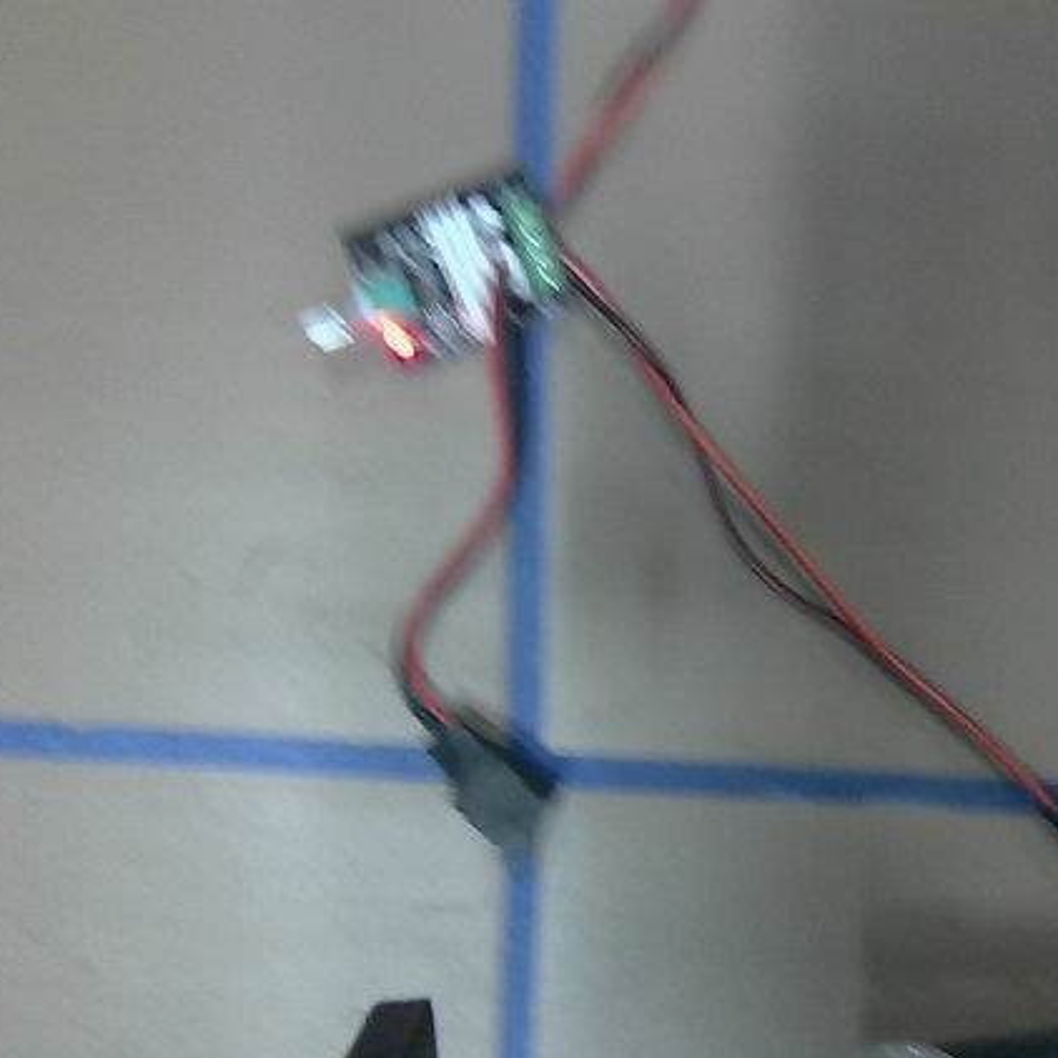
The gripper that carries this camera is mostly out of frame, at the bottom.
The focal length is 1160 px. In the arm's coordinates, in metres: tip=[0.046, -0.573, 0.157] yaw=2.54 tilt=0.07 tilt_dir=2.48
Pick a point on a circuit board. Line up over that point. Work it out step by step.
Circuit board: pixel (445, 274)
Going straight down, the gripper lands at: (698, 744)
Gap right in the picture ≈ -0.062 m
Gap up in the picture ≈ 0.126 m
Picture right, in the arm's axes = (cos(yaw), sin(yaw)) = (cos(2.54), sin(2.54)) = (-0.824, 0.566)
Picture up, in the arm's axes = (-sin(yaw), cos(yaw)) = (-0.566, -0.824)
Move = gap right · picture right + gap up · picture up = -0.062 · (-0.824, 0.566) + 0.126 · (-0.566, -0.824) = (-0.020, -0.139) m
Goal = tip + move = (0.046, -0.573) + (-0.020, -0.139) = (0.026, -0.712) m
Distance to move = √((-0.020)² + (-0.139)²) = 0.140 m
Lined up already (within 0.02 m)? 0.140 ≥ 0.02, so no
